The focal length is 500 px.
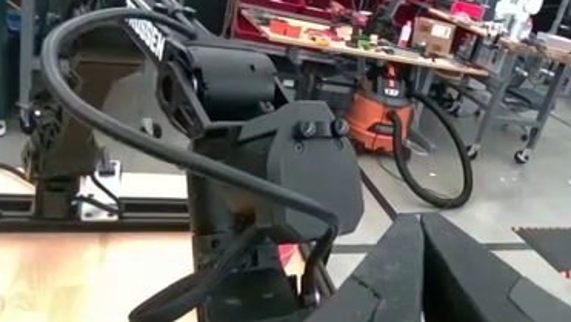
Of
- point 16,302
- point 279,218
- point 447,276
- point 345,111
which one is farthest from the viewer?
point 345,111

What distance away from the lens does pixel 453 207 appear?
289.7 cm

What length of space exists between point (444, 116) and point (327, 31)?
96.5cm

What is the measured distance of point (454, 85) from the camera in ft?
11.92

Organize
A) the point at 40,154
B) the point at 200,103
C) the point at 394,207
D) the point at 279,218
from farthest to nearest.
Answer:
1. the point at 394,207
2. the point at 40,154
3. the point at 200,103
4. the point at 279,218

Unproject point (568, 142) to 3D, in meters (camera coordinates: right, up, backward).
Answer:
(2.808, 0.180, -4.535)

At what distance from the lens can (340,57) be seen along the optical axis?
3.22 meters

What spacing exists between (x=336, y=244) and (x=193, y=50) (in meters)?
2.11

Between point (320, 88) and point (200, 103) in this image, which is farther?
point (320, 88)

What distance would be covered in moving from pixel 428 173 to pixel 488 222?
58.6cm

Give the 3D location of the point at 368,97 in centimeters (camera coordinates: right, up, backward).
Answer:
(54.4, 40.9, -316.5)

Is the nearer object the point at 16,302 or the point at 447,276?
the point at 447,276

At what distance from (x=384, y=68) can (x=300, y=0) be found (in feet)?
4.45

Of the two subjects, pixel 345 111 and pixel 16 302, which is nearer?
pixel 16 302

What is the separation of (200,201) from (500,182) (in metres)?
3.44

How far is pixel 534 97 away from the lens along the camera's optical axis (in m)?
4.20

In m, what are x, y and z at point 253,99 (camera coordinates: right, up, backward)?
(-0.020, 0.042, -0.341)

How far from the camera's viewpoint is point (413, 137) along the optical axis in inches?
139.97

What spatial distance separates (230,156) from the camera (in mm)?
307

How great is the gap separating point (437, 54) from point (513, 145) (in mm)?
1304

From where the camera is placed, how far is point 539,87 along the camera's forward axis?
4.32 m

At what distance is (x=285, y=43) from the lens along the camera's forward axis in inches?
115.48

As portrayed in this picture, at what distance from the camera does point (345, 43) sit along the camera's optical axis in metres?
3.09
